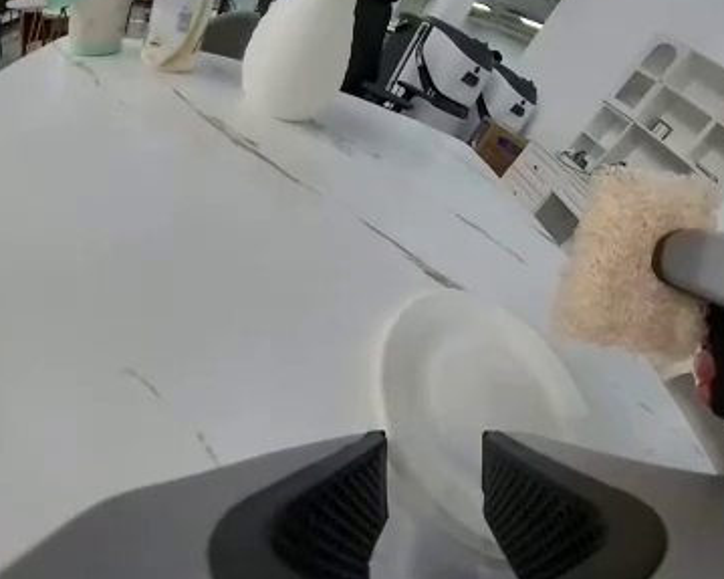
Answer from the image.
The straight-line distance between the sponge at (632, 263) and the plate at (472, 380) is 10 cm.
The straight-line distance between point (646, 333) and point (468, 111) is 240 cm.
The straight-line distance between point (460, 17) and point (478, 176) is 280 cm.
